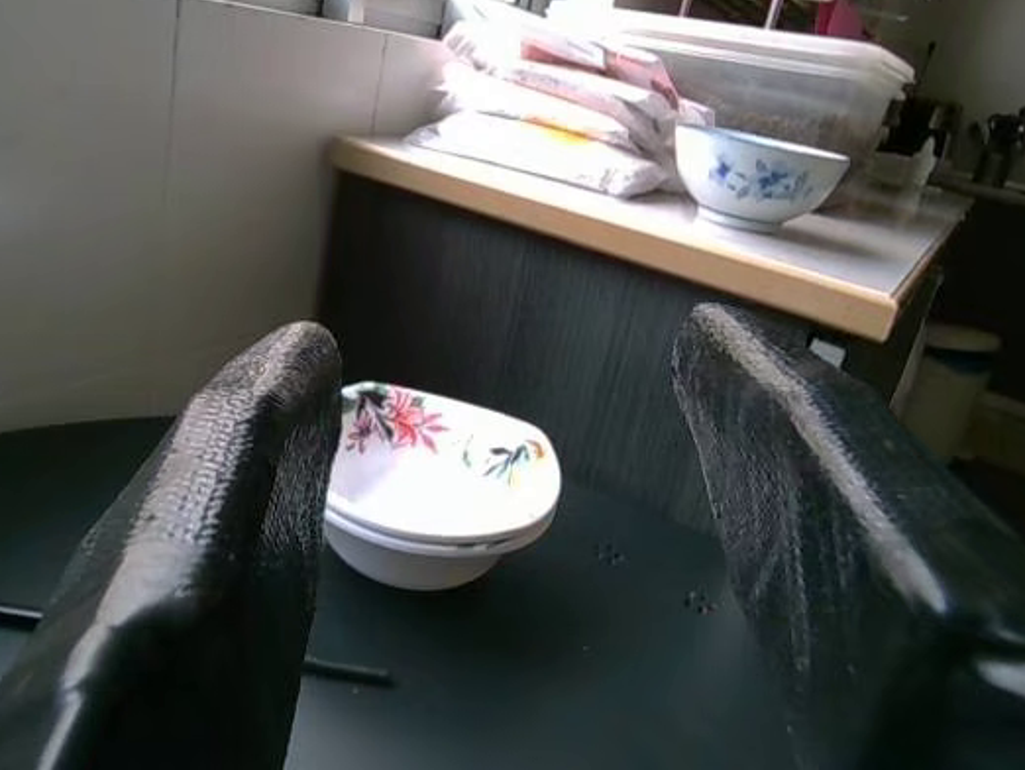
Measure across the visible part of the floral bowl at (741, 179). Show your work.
True size ~ 9.8 cm
Edge pixels: (678, 165), (824, 198)
Size in pixels = sqrt((824 - 678)**2 + (198 - 165)**2) = 150 px
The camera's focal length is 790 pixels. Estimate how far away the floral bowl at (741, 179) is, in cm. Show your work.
Distance from the camera = focal length * true size / size in pixels = 790 * 9.8 / 150 = 51.6 cm
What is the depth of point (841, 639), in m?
0.064
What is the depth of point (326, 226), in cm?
68.1
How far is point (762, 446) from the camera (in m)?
0.078
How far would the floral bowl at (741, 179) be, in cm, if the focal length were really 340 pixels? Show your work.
Distance from the camera = focal length * true size / size in pixels = 340 * 9.8 / 150 = 22.2 cm
